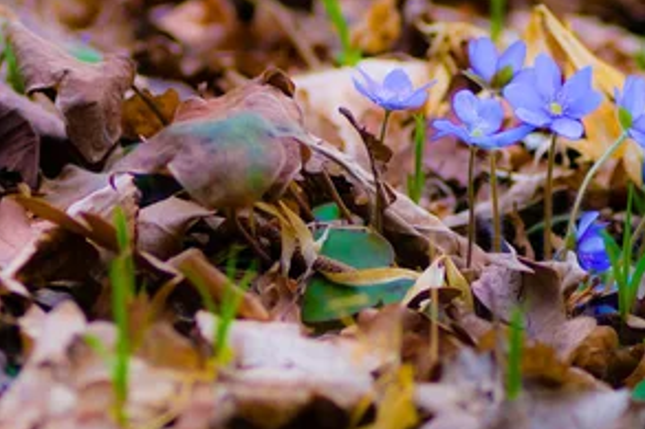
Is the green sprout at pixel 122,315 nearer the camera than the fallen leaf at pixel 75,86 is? yes
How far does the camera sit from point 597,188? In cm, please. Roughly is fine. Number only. 62
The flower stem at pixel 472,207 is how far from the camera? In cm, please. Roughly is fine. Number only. 54
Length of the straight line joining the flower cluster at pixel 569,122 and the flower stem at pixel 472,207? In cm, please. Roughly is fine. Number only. 3
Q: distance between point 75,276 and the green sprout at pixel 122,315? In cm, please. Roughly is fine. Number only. 6
